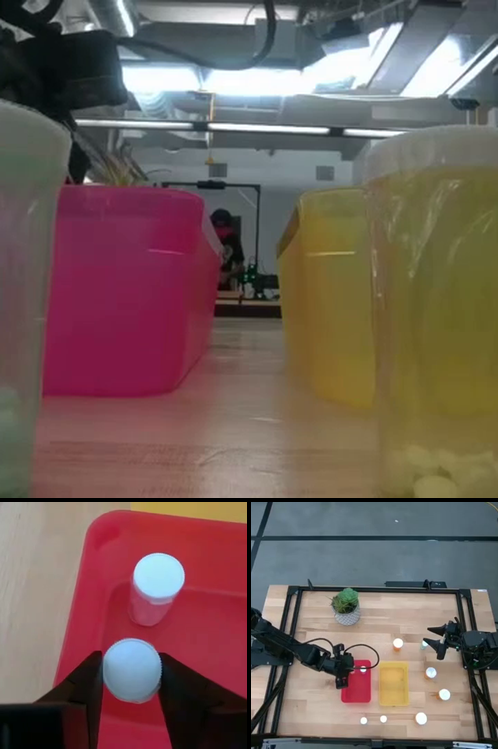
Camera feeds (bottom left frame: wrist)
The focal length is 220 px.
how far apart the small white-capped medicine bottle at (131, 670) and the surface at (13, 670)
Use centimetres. 11.5 centimetres
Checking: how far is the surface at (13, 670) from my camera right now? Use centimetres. 16.6 centimetres
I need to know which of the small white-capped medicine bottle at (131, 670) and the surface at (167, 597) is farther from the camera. The surface at (167, 597)
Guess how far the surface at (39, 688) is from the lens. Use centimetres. 16.3 centimetres
